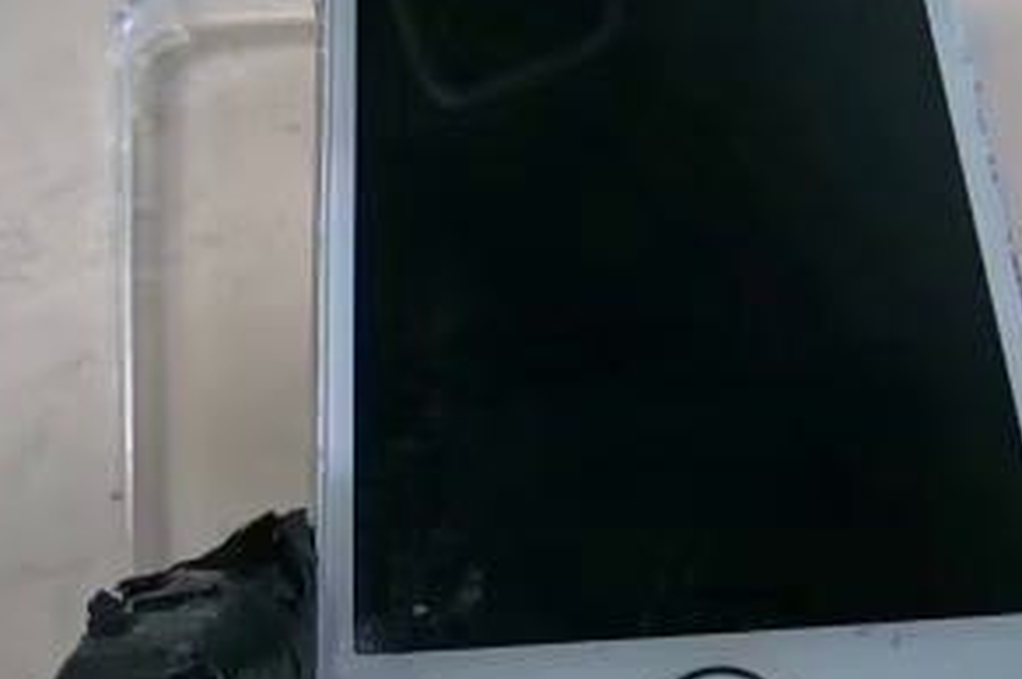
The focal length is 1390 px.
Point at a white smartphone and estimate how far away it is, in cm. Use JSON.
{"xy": [708, 586], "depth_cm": 9.5}
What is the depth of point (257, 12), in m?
0.178
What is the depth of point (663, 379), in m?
0.102
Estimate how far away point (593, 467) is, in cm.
9.9
